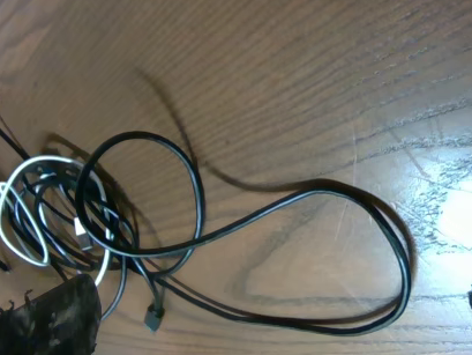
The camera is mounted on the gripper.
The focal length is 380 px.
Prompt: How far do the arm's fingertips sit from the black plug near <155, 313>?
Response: 26.9 cm away.

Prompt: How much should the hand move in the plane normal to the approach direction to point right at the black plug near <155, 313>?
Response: The gripper should go 10.6 cm to the left and 18.0 cm down.

